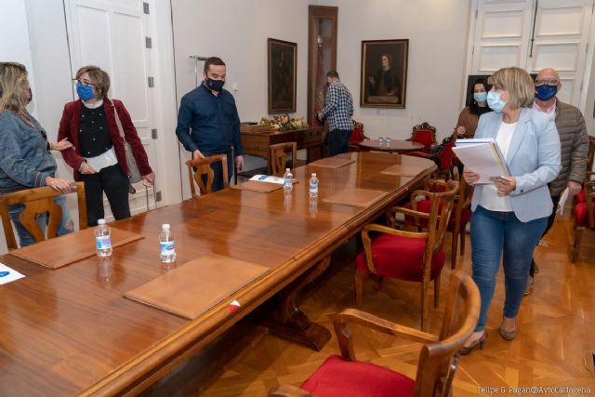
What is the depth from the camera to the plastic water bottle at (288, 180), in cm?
285.7
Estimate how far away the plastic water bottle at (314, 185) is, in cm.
269.3
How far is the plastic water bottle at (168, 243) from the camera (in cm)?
165.7
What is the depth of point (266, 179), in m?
3.115
